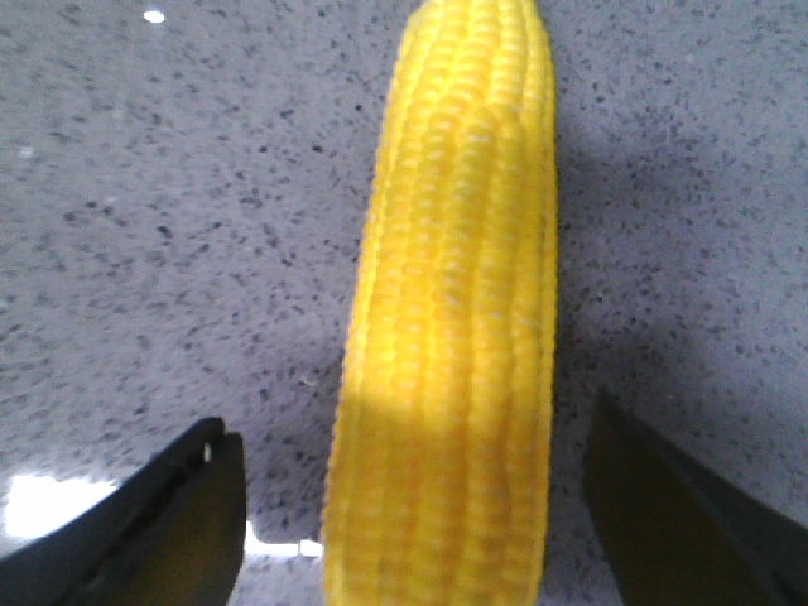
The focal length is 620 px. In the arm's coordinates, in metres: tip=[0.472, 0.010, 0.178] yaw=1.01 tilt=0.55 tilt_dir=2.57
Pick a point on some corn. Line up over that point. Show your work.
Corn: pixel (436, 510)
Going straight down, the gripper lands at: (415, 453)
Error right in the picture ≈ 0.004 m
Error up in the picture ≈ -0.012 m
Picture right, in the arm's axes = (cos(yaw), sin(yaw)) = (cos(1.01), sin(1.01)) = (0.532, 0.847)
Picture up, in the arm's axes = (-sin(yaw), cos(yaw)) = (-0.847, 0.532)
Move = error right × picture right + error up × picture up = 0.004 × (0.532, 0.847) + (-0.012) × (-0.847, 0.532) = (0.012, -0.003) m
New position = tip + move = (0.472, 0.010) + (0.012, -0.003) = (0.484, 0.007) m
Length of the move = √(0.012² + (-0.003)²) = 0.012 m
Already lined up (within 0.02 m)? 0.012 < 0.02, so yes
